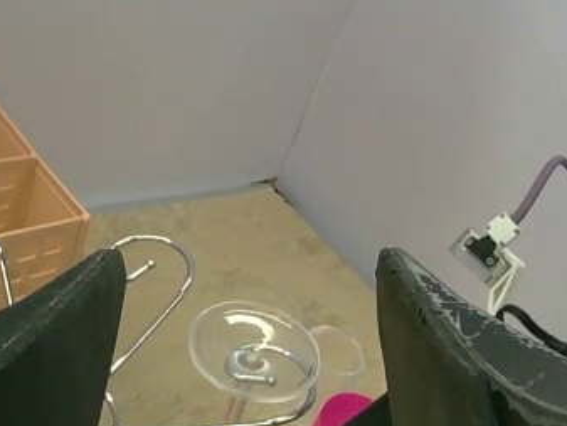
please estimate depth for the spot at pixel (x=100, y=51)
A rough figure will do. Answer in a sentence.
Answer:
The camera is 793 mm from the spot at pixel (x=100, y=51).
How far away from the viewer does the spot at pixel (x=157, y=218) sit? A rough figure will do. Tell me briefly.
Answer:
970 mm from the camera.
The spot at pixel (x=556, y=310) vs the spot at pixel (x=327, y=248), which is nearer the lens? Tell me briefly.
Answer:
The spot at pixel (x=556, y=310), by the look of it.
Relative to the spot at pixel (x=158, y=78), how far back does the spot at pixel (x=204, y=186) sit? A rough figure will do. Answer in a sentence.
Answer:
That's about 201 mm.
depth of the spot at pixel (x=514, y=399)
A rough figure will do. Tell me briefly.
Answer:
About 68 mm from the camera.
Tell me the distance between the spot at pixel (x=204, y=186) and the spot at pixel (x=157, y=218). A rough figure will do. Tell me briefly.
Answer:
~134 mm
Distance between the spot at pixel (x=158, y=78) and the spot at pixel (x=327, y=248) please
A rough figure will do. Tell me briefly.
Answer:
About 389 mm, straight-line.
